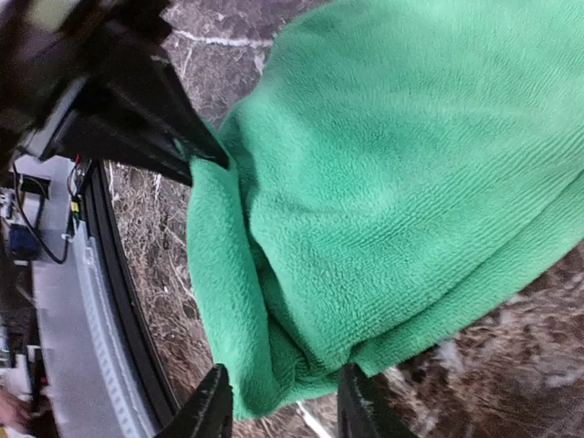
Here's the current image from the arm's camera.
farther one between the spot at pixel (162, 385) and the spot at pixel (238, 172) = The spot at pixel (162, 385).
the spot at pixel (161, 161) camera depth = 13.8 centimetres.
the spot at pixel (285, 334) camera depth = 11.7 centimetres.
the spot at pixel (331, 205) distance from viewpoint = 11.4 centimetres.
the spot at pixel (449, 202) range from camera = 9.1 centimetres.
viewer distance to the spot at pixel (451, 42) = 9.6 centimetres.
